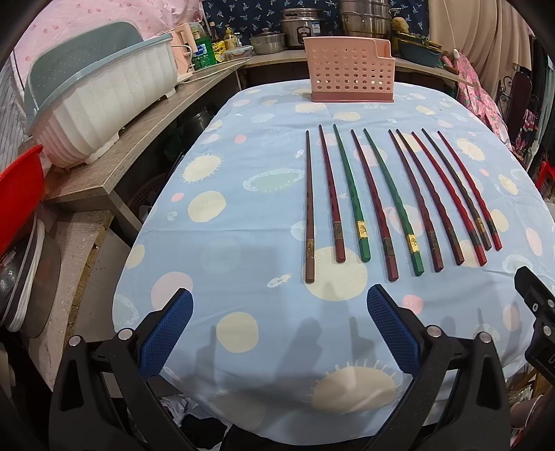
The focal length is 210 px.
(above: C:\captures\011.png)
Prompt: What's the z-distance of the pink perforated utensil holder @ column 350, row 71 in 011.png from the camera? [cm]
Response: roughly 32.3 centimeters

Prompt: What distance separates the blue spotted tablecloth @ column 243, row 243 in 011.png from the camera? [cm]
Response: roughly 20.2 centimeters

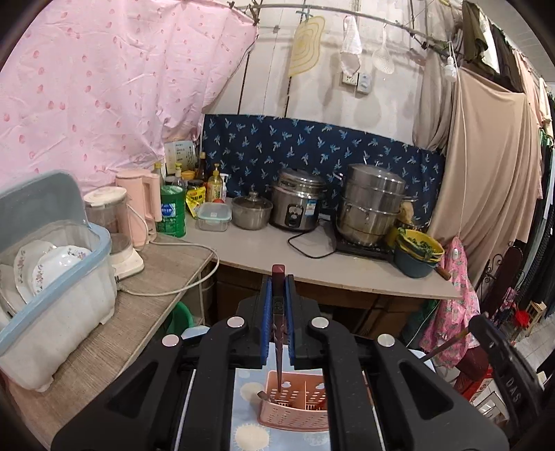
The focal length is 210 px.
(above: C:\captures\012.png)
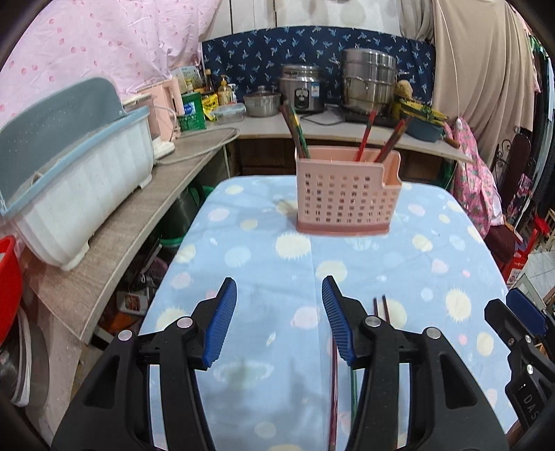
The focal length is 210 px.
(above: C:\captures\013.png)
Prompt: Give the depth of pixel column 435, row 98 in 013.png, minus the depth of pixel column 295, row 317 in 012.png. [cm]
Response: 73.8 centimeters

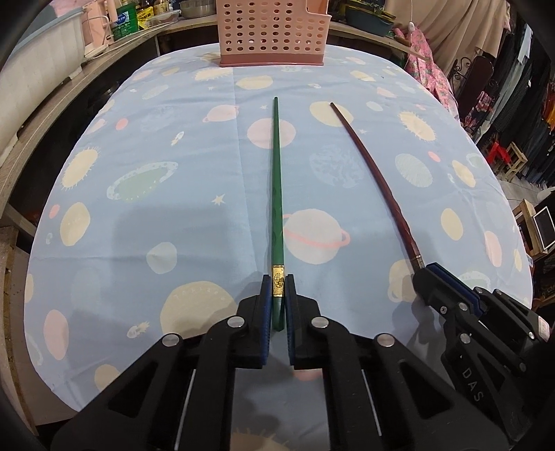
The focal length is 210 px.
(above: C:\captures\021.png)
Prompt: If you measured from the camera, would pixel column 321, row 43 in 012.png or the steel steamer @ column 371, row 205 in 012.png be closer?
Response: the steel steamer @ column 371, row 205 in 012.png

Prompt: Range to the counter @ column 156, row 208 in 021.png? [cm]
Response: roughly 14.9 centimeters

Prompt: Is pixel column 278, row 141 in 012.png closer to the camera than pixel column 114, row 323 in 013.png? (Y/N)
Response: N

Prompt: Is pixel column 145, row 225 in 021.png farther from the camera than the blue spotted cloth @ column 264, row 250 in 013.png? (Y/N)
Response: N

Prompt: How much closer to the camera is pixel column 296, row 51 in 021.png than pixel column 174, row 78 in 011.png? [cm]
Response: 15.5 centimeters

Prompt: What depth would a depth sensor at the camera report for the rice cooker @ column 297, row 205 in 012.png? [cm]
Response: roughly 92.3 centimeters

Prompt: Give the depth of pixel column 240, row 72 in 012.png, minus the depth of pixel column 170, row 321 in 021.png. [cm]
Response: 93.6 centimeters

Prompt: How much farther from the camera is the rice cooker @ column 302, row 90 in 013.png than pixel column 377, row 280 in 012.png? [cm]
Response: 14.2 centimeters

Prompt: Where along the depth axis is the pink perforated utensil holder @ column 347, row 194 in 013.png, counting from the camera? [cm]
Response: roughly 32.9 centimeters

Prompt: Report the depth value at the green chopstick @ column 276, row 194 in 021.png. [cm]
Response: roughly 15.9 centimeters

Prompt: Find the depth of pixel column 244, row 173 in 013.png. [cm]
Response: roughly 99.8 centimeters

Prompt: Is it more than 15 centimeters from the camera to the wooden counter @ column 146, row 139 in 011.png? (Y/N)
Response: Y

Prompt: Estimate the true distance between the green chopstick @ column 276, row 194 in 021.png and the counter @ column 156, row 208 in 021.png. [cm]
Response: roughly 9.6 centimeters

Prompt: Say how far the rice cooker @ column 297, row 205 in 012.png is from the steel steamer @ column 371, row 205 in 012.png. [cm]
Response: roughly 31.9 centimeters

